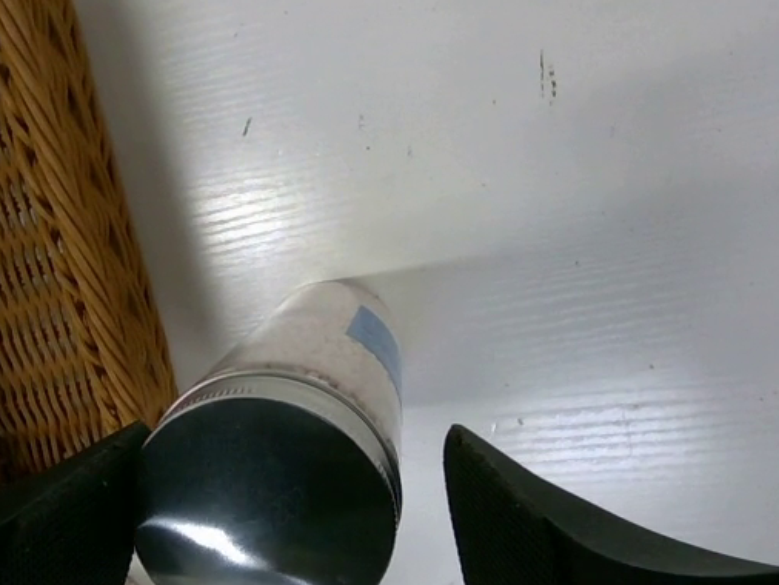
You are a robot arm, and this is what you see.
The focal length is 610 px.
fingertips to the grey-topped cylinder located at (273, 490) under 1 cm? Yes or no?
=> no
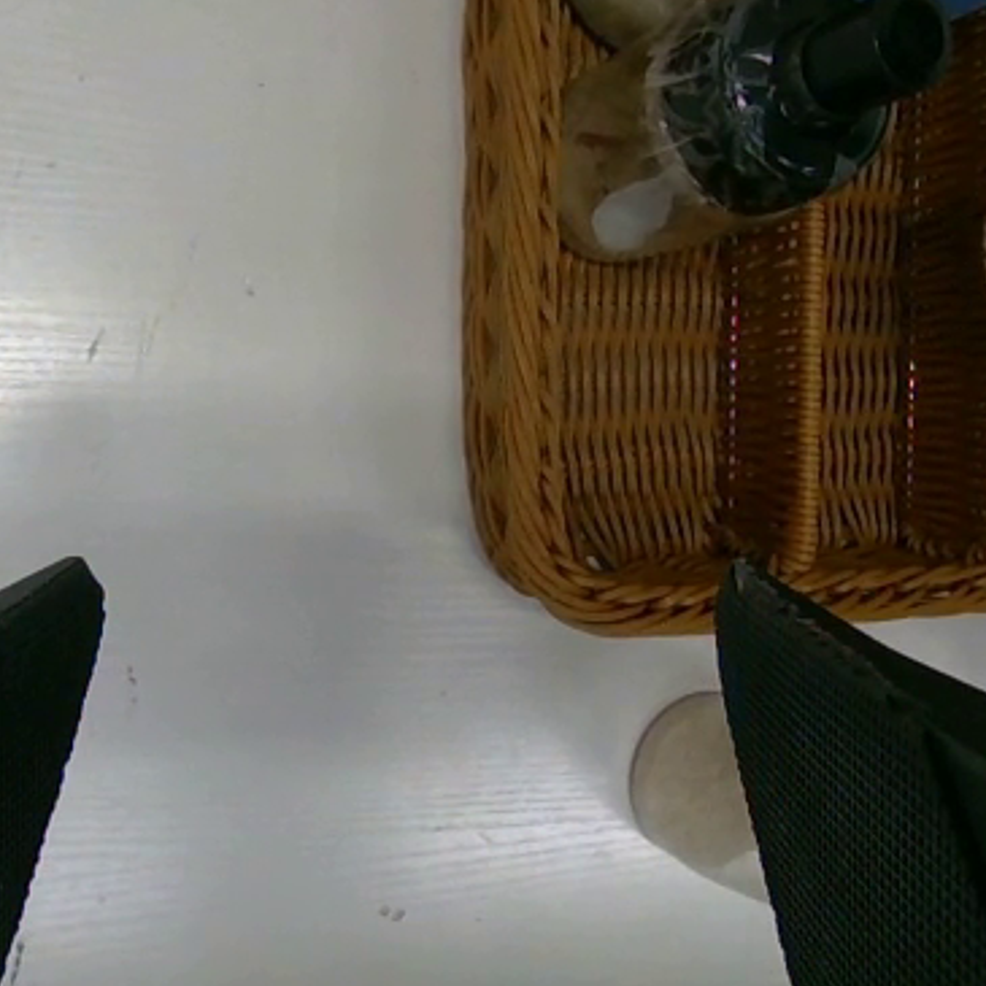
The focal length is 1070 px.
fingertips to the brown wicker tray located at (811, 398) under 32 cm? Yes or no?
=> yes
